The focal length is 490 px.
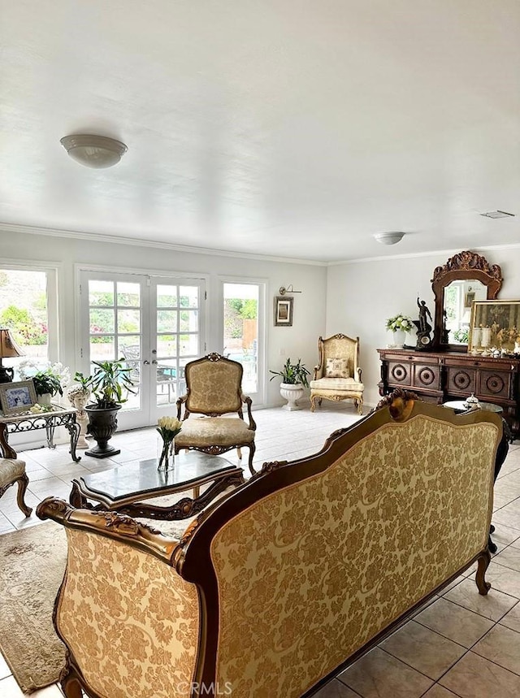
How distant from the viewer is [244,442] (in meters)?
4.24

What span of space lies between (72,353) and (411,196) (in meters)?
3.91

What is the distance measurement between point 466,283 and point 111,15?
599cm

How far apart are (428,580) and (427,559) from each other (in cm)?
12

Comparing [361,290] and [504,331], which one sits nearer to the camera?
[504,331]

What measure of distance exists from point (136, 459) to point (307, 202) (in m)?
2.96

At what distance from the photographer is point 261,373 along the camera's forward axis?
743 cm

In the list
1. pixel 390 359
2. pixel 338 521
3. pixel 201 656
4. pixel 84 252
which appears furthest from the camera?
pixel 390 359

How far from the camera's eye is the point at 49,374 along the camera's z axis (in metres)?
4.73

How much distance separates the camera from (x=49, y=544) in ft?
10.1

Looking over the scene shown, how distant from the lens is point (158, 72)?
1740mm

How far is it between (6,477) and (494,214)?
425cm

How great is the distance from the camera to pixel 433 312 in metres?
6.86

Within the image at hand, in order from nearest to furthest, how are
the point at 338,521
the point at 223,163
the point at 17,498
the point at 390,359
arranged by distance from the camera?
1. the point at 338,521
2. the point at 223,163
3. the point at 17,498
4. the point at 390,359

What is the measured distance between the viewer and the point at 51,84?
1.84m

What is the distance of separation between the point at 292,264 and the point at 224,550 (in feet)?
22.0

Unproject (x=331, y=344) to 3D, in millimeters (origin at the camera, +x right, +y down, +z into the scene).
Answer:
(1126, -77, 7707)

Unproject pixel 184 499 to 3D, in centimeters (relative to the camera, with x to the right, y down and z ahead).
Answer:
(-45, 88, 286)

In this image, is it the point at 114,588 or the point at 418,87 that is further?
the point at 418,87

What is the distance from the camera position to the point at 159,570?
4.27 feet

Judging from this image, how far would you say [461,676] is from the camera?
198cm

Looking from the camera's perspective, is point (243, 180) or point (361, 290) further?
point (361, 290)

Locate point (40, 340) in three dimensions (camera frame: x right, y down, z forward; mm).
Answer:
(-2406, -98, 5328)
